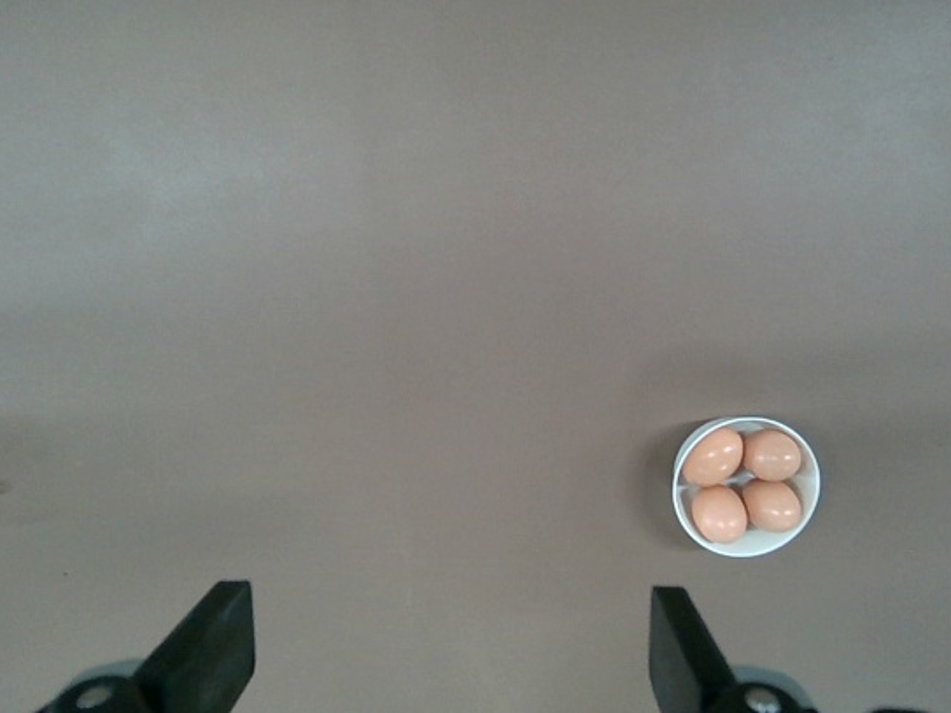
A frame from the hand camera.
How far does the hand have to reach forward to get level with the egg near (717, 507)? 37.0 centimeters
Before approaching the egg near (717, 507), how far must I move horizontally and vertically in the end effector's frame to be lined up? 18.8 centimeters to the right, then 10.8 centimeters down
